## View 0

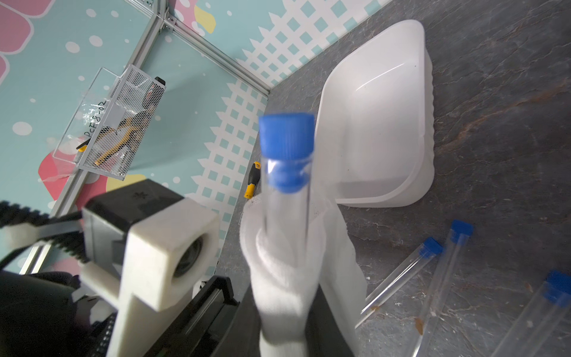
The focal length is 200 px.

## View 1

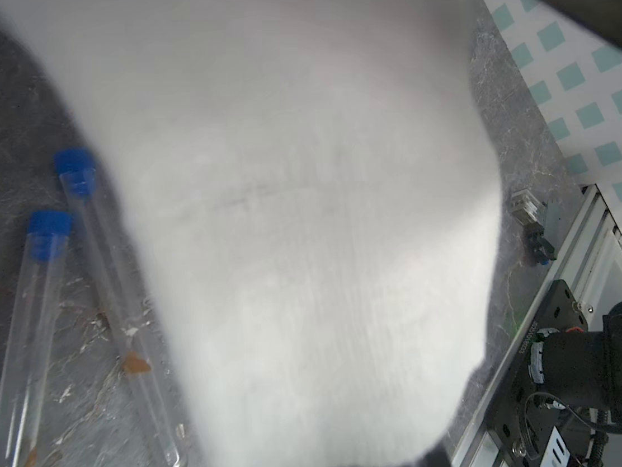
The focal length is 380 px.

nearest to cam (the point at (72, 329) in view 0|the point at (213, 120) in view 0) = the point at (72, 329) in view 0
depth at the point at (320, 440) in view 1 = 6.5 cm
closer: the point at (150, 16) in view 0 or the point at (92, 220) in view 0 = the point at (92, 220) in view 0
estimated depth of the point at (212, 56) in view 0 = 72.8 cm
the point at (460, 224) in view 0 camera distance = 20.0 cm
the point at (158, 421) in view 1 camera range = 21.0 cm
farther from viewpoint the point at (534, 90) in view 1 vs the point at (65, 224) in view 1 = the point at (534, 90) in view 1
